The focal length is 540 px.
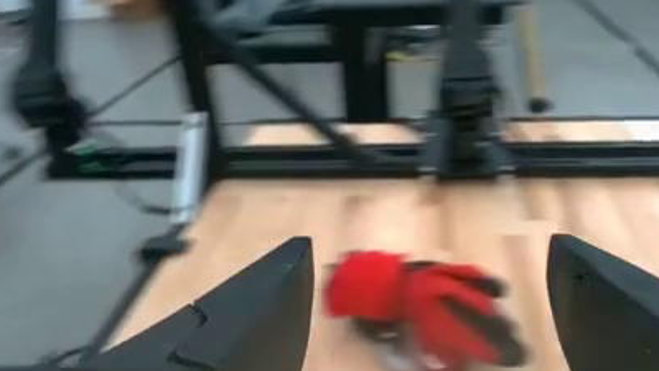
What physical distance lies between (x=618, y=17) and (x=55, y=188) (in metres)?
4.38

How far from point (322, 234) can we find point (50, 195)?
2.31 m

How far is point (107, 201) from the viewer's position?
2.47m

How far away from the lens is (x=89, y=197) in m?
2.54

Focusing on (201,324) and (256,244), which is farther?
(256,244)

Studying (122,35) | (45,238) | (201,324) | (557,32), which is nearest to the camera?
(201,324)

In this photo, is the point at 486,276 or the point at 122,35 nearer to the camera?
the point at 486,276

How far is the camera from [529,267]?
56.5 centimetres

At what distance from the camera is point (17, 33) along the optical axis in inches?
202.31

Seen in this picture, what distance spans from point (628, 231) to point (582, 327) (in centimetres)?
59.6

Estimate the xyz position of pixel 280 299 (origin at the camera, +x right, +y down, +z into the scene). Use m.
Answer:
(-0.007, 0.017, 0.081)

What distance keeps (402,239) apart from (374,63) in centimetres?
69.4

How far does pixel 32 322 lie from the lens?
1844 millimetres

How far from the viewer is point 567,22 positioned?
431.1 centimetres

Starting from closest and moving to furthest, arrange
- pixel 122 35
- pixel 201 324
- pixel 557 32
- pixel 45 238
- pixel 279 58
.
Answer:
pixel 201 324
pixel 279 58
pixel 45 238
pixel 557 32
pixel 122 35

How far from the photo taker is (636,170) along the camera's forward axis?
69.0 centimetres

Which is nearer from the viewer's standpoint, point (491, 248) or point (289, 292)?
point (289, 292)

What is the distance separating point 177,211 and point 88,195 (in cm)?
202.8

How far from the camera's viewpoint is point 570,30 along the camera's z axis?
13.534ft

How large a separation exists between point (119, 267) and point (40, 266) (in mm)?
315

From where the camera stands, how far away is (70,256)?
2.15 m

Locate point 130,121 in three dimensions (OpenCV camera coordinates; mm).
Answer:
(-1158, -381, 3259)

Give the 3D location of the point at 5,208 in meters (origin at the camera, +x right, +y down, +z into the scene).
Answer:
(-1.435, 0.101, 2.527)
